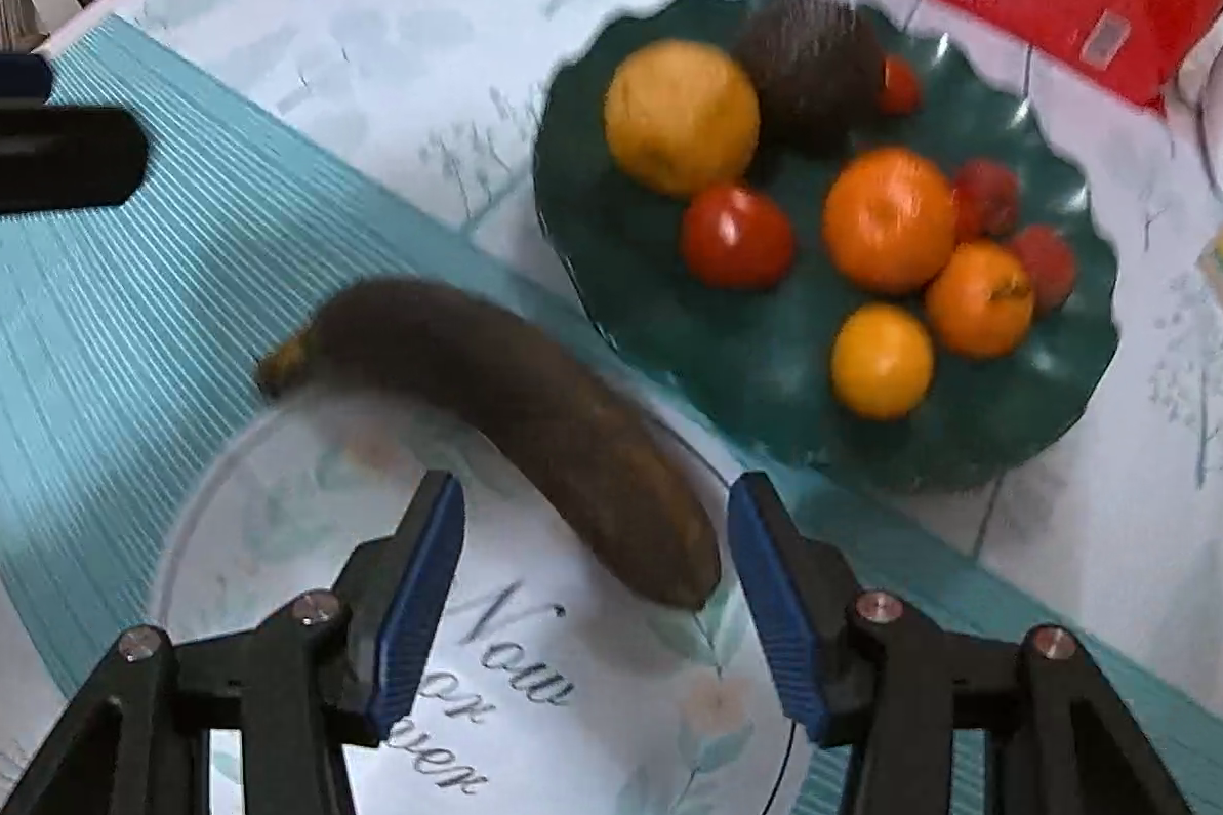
What gripper opening do I need for the tomato at (737, 235)? 3.7 cm.
Which is more close to camera, the dark green plate at (1065, 397) or the round printed motif at (481, 725)? The round printed motif.
Could you tell me how far apart the round printed motif at (481, 725) and the tomato at (737, 235) really are? 16.2 cm.
Identify whichever of the banana at (491, 407) and the tomato at (737, 235) lies farther from the camera. The tomato.
